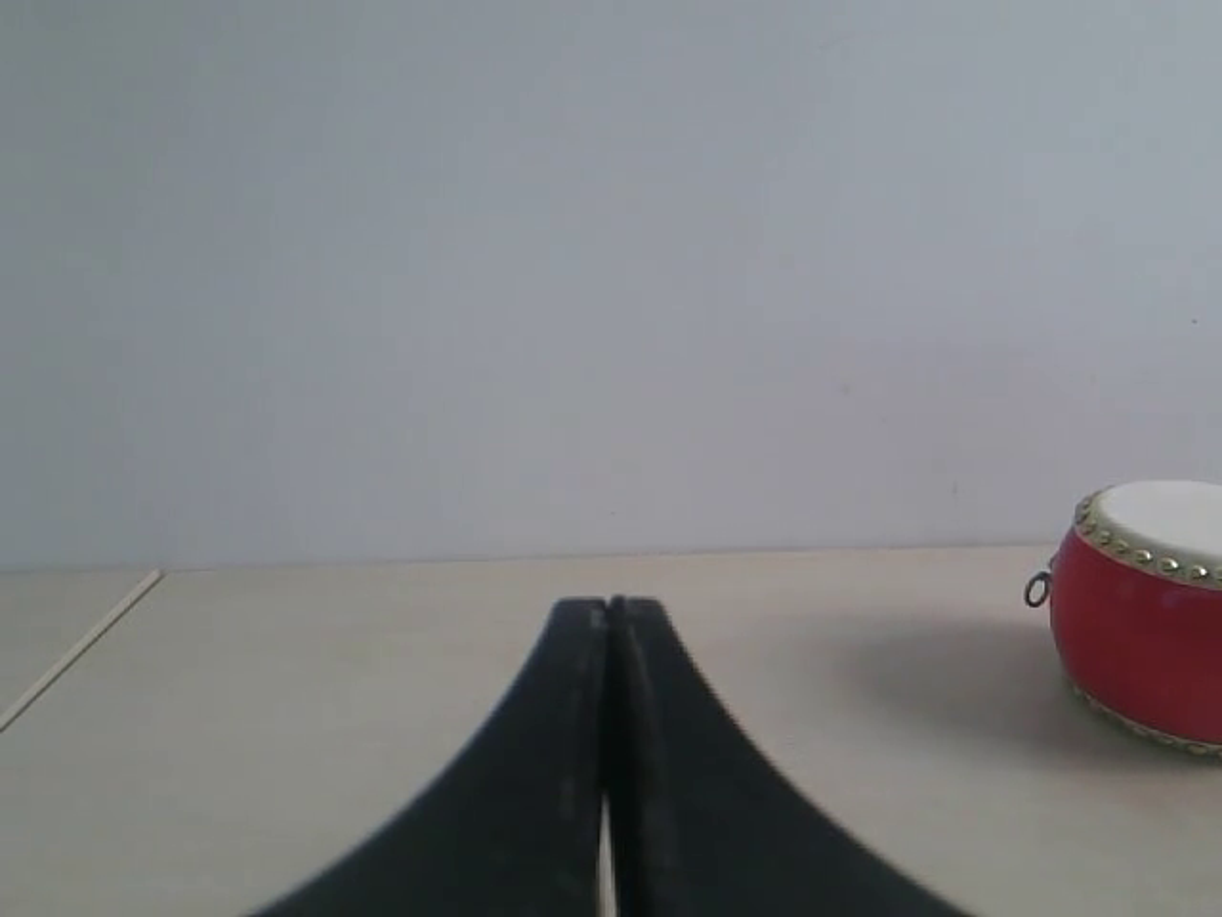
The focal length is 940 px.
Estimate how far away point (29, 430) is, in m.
0.664
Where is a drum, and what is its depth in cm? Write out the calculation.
Pixel: (1146, 608)
Endpoints: (1122, 484), (1122, 723)
Size in pixels = 723 - 484 = 239 px
True size: about 12.2 cm
Distance = focal length * true size / size in pixels = 940 * 12.2 / 239 = 48.0 cm
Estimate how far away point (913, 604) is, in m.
0.620
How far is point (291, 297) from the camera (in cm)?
62.6
